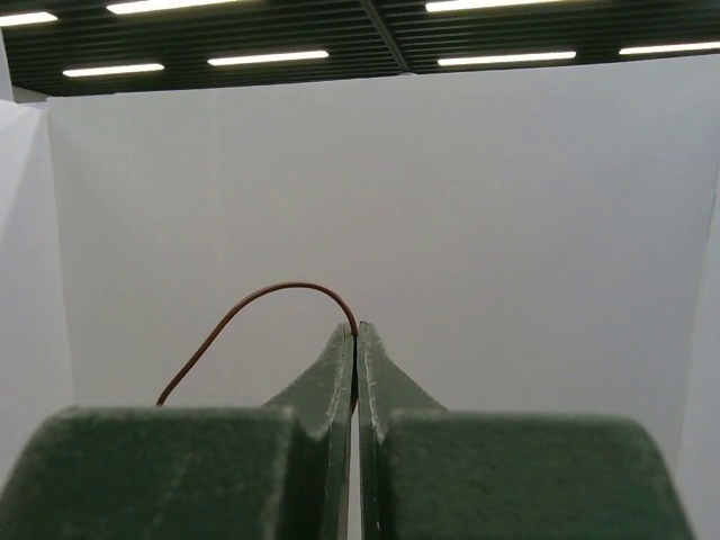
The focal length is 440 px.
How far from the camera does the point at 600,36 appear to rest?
10.900 ft

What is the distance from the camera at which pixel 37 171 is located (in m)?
0.864

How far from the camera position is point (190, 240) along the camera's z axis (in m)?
0.861

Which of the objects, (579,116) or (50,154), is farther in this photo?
(50,154)

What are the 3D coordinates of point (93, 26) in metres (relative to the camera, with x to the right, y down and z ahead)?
(-1.950, -1.818, 3.196)

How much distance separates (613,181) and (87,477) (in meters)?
0.767

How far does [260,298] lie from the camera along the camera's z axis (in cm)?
86.0

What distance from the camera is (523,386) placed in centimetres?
74.8

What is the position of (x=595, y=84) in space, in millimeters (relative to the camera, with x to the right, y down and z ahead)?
(350, -282, 650)

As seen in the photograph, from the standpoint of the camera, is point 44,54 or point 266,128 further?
point 44,54

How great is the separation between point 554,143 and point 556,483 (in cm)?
74.0

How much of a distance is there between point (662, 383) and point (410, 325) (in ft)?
1.335

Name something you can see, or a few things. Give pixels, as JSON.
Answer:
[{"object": "thin brown cable", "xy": [260, 293]}]

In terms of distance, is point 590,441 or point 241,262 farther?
point 241,262

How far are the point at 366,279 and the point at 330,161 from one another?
216 mm

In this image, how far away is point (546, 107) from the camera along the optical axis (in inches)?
26.47

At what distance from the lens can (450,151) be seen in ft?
2.354

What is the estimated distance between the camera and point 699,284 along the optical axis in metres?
0.656
